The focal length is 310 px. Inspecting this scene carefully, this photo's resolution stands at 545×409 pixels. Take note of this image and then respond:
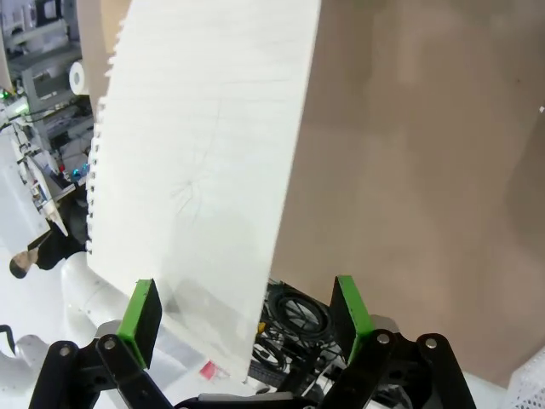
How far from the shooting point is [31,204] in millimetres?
1696

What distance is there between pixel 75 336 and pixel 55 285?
2065mm

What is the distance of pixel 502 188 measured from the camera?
0.225 meters

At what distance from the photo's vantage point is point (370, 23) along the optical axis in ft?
0.730

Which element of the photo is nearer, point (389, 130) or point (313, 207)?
point (389, 130)

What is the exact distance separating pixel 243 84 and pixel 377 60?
0.586ft

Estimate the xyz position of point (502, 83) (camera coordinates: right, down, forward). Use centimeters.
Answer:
(18.3, -10.2, 18.3)

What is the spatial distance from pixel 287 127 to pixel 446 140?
0.200 meters

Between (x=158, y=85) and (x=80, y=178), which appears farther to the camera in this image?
(x=80, y=178)

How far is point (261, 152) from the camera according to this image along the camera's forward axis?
4.53 inches

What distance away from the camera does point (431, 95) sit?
0.227 m

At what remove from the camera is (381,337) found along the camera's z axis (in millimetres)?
95

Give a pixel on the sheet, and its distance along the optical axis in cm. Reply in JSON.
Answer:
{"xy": [205, 153], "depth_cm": 12.9}

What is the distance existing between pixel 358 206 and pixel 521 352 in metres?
0.307

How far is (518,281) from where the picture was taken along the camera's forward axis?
0.253 metres

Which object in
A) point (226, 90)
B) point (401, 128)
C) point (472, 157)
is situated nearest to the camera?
point (226, 90)

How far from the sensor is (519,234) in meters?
0.232

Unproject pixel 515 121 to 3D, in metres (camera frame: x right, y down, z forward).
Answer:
(0.199, -0.075, 0.190)
